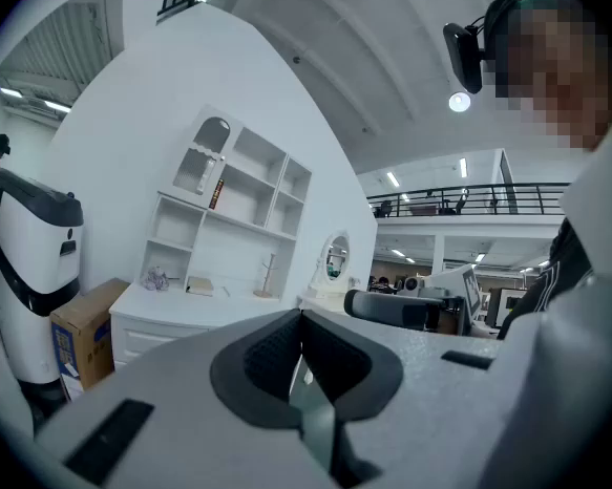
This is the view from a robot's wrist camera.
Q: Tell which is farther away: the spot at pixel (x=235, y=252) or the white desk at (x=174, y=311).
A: The spot at pixel (x=235, y=252)
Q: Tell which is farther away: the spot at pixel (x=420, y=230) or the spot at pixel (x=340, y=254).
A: The spot at pixel (x=420, y=230)
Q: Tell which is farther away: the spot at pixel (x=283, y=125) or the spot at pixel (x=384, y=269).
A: The spot at pixel (x=384, y=269)
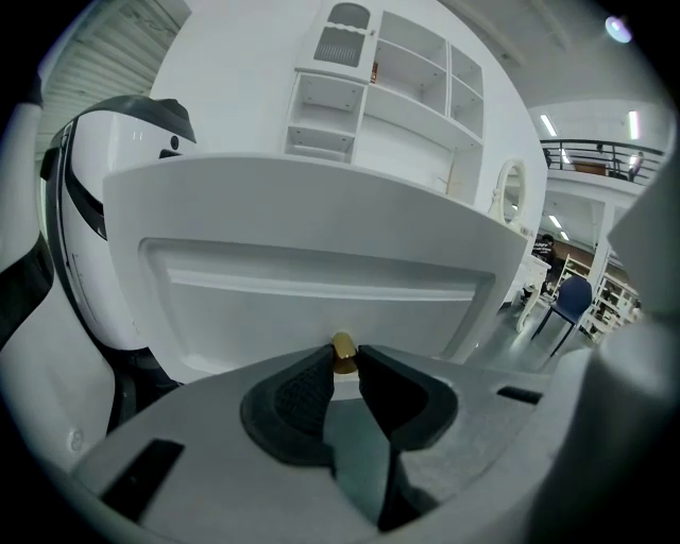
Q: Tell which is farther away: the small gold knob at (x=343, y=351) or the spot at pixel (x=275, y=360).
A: The small gold knob at (x=343, y=351)
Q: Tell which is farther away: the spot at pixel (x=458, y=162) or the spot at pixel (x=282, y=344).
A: The spot at pixel (x=458, y=162)
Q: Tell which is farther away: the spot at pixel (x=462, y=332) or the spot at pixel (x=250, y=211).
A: The spot at pixel (x=462, y=332)
